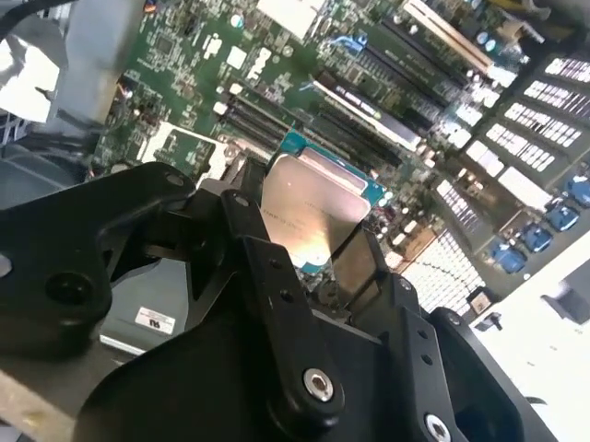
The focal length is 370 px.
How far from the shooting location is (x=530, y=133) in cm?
26.8

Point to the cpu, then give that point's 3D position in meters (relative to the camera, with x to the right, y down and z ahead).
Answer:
(309, 207), at (0.006, -0.005, 0.142)

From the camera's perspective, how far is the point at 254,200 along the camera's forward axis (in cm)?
11.5

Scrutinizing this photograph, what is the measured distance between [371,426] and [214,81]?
29.5cm

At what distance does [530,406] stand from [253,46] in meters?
0.288

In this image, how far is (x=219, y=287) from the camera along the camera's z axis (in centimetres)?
9.2

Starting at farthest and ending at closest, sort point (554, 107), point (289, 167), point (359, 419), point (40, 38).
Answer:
point (554, 107) → point (40, 38) → point (289, 167) → point (359, 419)

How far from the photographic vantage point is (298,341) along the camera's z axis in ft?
0.223

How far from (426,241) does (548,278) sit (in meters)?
0.132

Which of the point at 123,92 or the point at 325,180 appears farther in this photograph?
the point at 123,92

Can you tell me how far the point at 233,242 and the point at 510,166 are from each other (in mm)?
257

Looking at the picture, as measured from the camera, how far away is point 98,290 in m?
0.063

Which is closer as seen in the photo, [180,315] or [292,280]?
[292,280]

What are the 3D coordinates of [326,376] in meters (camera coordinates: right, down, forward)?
(0.006, 0.028, 0.064)

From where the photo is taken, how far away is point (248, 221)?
0.333 ft

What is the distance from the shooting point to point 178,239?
0.102m

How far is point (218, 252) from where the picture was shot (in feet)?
0.326

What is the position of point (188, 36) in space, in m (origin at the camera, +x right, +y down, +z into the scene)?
(-0.084, -0.146, 0.286)
